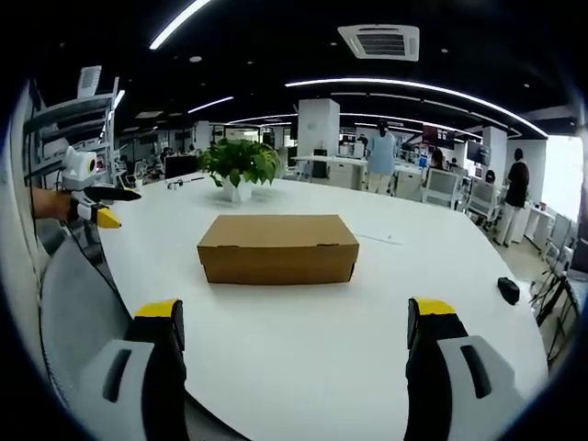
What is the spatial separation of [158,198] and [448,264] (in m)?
1.363

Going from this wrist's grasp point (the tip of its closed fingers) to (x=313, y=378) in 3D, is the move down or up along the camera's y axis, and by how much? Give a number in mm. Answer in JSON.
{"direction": "down", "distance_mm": 152}

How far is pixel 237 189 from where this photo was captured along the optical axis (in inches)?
33.21

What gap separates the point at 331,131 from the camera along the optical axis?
543.1 cm

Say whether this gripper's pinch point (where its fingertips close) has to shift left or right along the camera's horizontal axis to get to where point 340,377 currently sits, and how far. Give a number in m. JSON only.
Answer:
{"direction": "right", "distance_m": 0.047}

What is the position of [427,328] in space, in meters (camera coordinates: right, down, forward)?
(0.061, 0.052, 0.063)

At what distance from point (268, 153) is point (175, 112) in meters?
6.479

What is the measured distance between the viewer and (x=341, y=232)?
14.78 inches

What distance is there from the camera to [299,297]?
0.334m

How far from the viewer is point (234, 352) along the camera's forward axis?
8.48 inches

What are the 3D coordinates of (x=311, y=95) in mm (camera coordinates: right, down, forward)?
(495, -3608, 4927)

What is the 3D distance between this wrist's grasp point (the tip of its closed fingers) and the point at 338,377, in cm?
16.8

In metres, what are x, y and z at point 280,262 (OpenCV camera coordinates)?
(-0.026, 0.081, 0.339)

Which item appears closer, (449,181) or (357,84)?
(449,181)

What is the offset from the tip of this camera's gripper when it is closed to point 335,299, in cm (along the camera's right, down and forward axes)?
(6.3, 9.5, 19.9)

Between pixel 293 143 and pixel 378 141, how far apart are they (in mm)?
3968

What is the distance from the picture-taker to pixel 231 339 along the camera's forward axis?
236mm

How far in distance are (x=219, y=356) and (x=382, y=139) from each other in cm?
286.8

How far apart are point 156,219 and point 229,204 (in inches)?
13.23

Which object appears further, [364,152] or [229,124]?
[229,124]

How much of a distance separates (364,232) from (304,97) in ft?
19.441

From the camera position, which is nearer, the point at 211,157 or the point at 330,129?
the point at 211,157

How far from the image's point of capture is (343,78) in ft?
10.524

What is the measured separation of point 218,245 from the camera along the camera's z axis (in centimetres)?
32.0

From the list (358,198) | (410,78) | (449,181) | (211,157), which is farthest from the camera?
(410,78)

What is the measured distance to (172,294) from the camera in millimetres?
304

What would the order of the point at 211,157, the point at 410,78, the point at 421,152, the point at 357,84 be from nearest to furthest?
1. the point at 211,157
2. the point at 410,78
3. the point at 357,84
4. the point at 421,152
